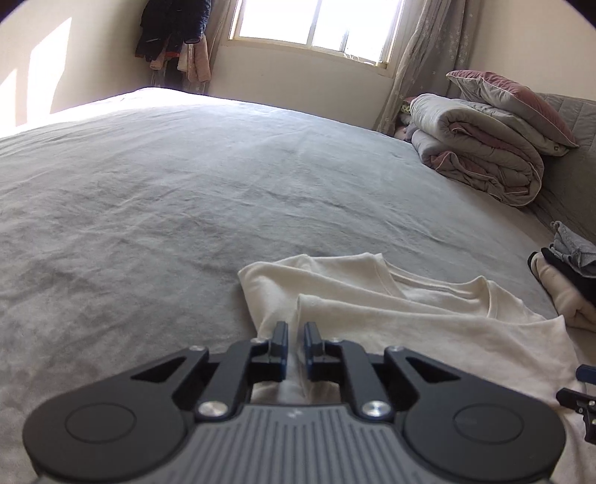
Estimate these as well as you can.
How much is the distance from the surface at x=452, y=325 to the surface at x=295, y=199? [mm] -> 243
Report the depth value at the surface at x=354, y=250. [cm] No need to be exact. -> 29
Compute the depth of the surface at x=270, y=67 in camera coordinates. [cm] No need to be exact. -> 194
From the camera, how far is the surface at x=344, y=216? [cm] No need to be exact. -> 35
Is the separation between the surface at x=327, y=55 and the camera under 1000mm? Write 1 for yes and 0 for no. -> 0
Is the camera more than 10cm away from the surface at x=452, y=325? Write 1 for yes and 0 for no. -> 1
